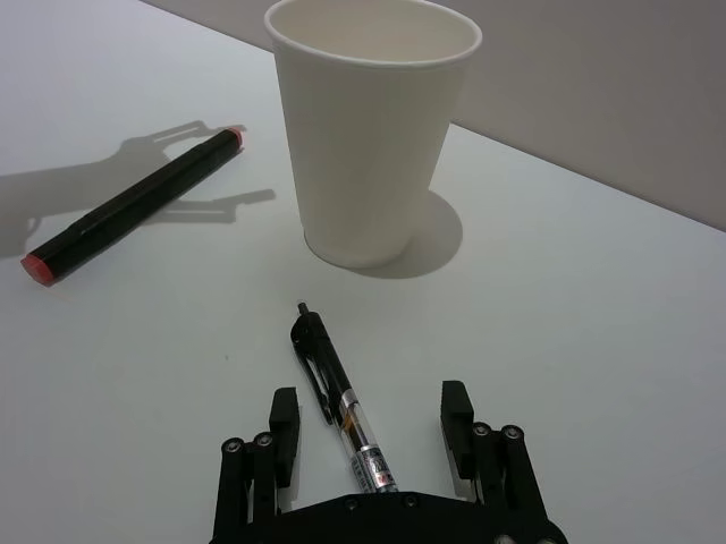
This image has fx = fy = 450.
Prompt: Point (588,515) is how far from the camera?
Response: 17.6 cm

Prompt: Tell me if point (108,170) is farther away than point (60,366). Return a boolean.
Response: true

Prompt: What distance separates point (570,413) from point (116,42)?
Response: 49.6 cm

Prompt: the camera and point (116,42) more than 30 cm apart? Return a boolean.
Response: true

